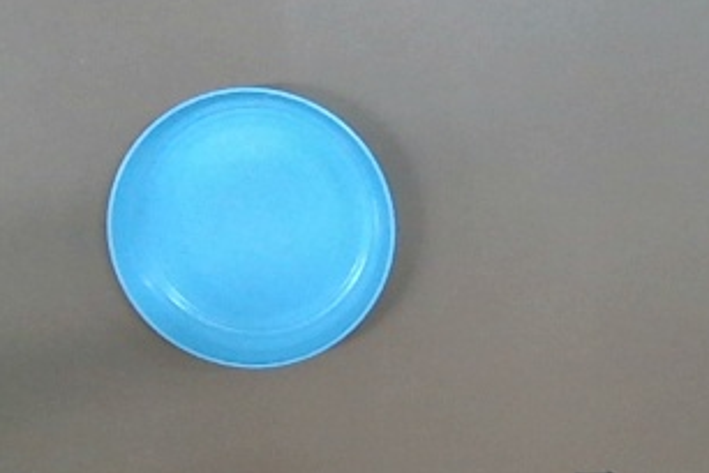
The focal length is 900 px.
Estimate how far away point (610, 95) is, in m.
0.618
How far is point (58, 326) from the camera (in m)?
0.654
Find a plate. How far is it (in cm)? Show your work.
Pixel: (250, 204)
Edge pixels: (109, 228), (393, 228)
Size in pixels = 393 - 109 = 284 px
Real size ≈ 19.7 cm
Depth = focal length × real size / size in pixels = 900 × 19.7 / 284 = 62.4 cm
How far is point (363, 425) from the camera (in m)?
0.663
